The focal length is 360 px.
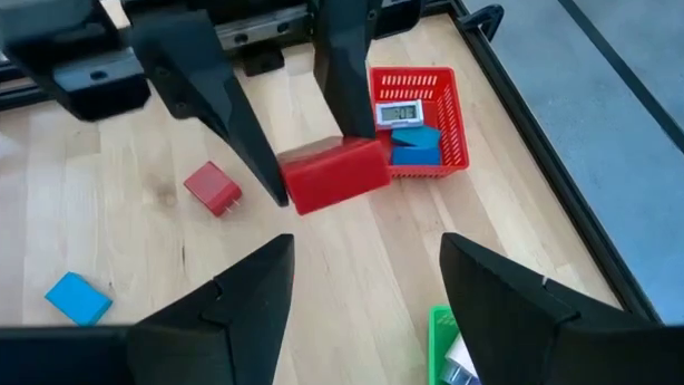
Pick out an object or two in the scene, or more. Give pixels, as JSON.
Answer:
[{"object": "red mesh basket", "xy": [421, 118]}]

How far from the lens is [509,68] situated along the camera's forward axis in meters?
1.68

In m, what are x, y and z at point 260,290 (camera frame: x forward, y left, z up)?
(0.073, 0.017, -0.020)

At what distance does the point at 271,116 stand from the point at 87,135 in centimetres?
26.1

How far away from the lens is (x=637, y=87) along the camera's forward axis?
1.64 meters

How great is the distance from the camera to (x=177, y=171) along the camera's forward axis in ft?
1.59

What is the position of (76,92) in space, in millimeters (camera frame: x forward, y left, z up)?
(152, 114, 43)

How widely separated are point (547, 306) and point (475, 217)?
0.43 m

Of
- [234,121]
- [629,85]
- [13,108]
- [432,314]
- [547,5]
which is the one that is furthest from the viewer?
[547,5]

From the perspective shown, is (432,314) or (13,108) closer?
(432,314)

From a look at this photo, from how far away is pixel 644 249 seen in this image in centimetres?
134.9

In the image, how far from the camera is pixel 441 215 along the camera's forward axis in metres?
0.47

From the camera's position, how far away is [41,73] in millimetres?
134

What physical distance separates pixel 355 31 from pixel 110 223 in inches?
17.27

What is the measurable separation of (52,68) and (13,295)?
0.42 meters

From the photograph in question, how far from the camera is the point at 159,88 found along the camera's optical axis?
152 mm

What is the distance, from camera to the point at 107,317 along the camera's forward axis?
0.41 meters

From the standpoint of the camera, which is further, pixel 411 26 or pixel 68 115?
pixel 68 115
